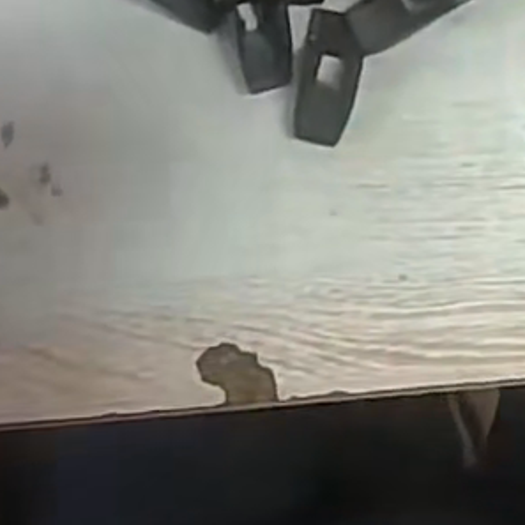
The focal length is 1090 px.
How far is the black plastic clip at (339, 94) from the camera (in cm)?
34.6
